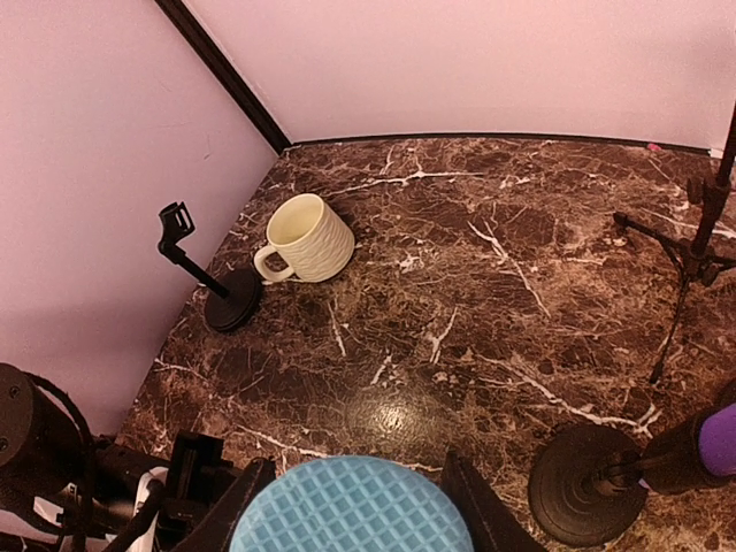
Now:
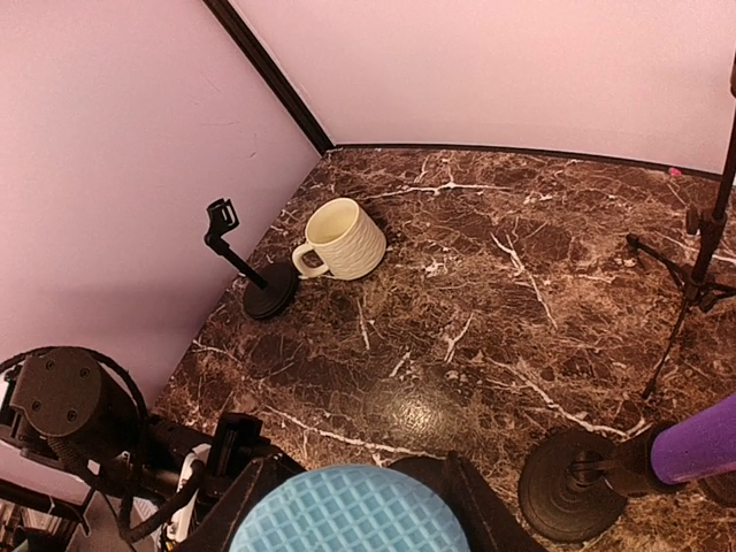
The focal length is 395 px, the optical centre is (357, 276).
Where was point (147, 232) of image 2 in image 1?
[99, 245]
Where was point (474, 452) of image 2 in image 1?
[474, 459]
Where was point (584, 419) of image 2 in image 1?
[591, 411]
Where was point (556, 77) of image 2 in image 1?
[527, 55]
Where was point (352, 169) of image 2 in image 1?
[312, 166]
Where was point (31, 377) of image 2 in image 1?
out of view
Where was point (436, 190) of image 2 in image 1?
[404, 180]
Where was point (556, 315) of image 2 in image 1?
[547, 303]
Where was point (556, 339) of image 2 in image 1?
[550, 329]
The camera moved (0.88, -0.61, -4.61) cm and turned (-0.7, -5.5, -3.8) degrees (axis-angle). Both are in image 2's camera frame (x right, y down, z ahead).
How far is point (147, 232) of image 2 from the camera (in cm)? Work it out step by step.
Same point in image 1: (99, 245)
Lens distortion: too large to triangulate
Estimated depth ≈ 65.6 cm
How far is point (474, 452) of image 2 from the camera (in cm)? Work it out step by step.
Same point in image 1: (474, 459)
Lens distortion: too large to triangulate
Estimated depth ≈ 37.4 cm
